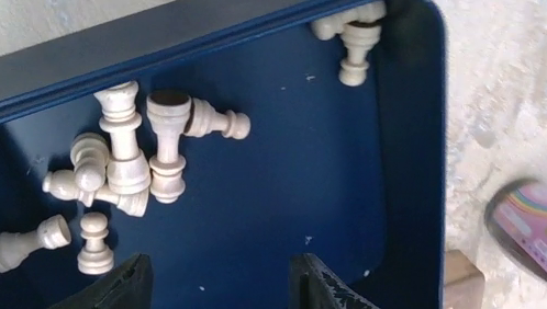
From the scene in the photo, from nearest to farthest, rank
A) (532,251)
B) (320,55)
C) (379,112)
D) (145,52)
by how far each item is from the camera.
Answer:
(145,52), (320,55), (379,112), (532,251)

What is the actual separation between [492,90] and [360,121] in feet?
0.249

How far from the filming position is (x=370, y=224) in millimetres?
265

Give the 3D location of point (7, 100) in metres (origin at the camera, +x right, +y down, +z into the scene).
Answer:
(-0.074, -0.015, 0.127)

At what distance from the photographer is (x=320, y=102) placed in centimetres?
21.8

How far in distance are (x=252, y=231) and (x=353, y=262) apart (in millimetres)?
70

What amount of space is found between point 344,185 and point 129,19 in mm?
133

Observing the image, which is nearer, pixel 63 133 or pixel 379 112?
pixel 63 133

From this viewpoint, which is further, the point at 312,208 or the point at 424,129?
the point at 312,208

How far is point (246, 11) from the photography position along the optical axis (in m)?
0.147

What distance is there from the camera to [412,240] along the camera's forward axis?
23.7 centimetres

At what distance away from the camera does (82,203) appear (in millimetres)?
204

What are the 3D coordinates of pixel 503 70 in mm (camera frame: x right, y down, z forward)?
(116, -42, 246)

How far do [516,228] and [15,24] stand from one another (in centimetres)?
26.7

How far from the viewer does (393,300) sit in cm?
26.0

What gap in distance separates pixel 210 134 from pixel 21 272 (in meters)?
0.108

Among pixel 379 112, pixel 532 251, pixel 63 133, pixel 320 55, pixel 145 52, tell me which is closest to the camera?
pixel 145 52

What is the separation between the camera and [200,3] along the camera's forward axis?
6.61 inches

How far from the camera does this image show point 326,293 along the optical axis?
106 millimetres

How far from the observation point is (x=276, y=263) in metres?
0.257

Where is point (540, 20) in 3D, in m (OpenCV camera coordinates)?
(0.130, -0.065, 0.238)

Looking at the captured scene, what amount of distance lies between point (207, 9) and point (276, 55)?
0.047m
